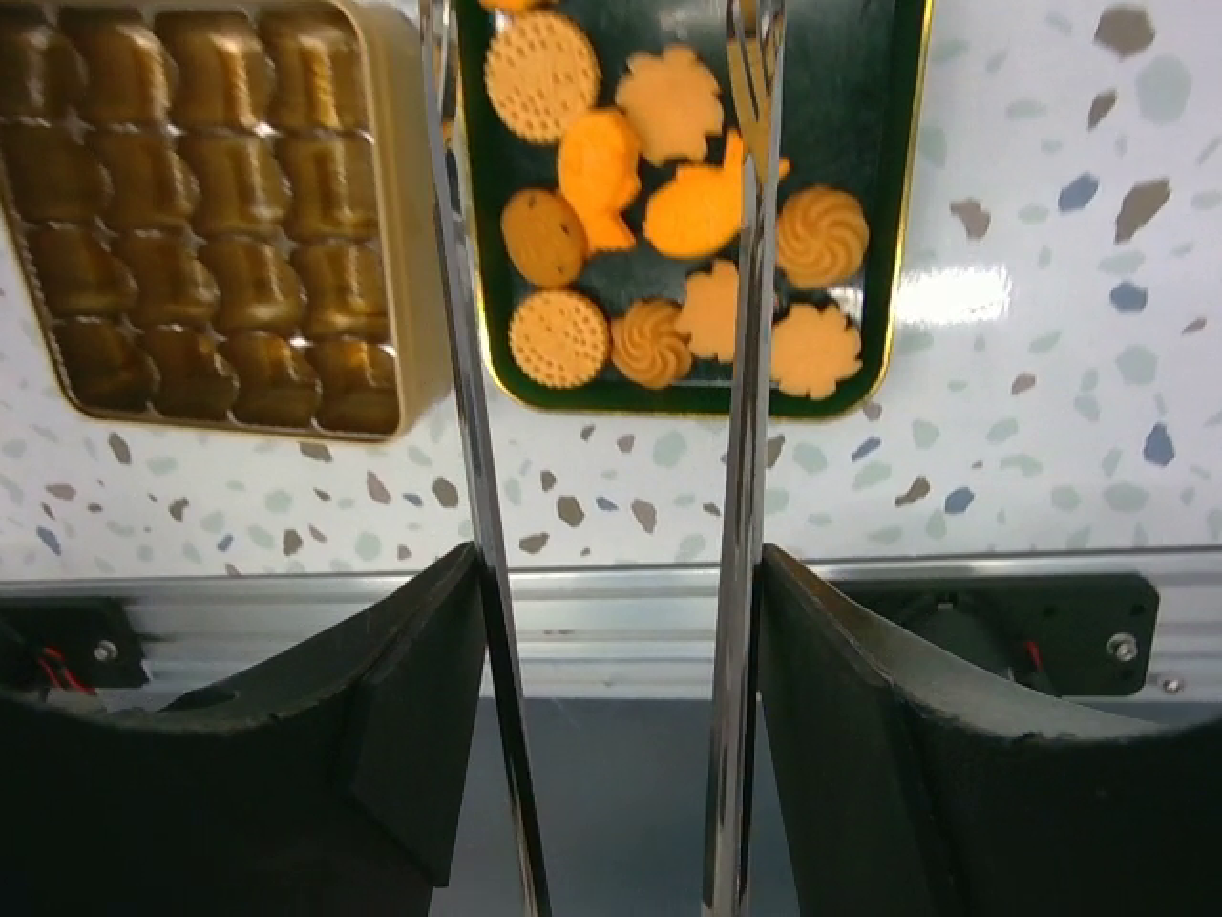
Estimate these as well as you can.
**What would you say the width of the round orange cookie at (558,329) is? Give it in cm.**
4.7

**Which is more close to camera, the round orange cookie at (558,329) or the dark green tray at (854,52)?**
dark green tray

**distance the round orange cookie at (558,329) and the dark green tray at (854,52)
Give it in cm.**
16.6

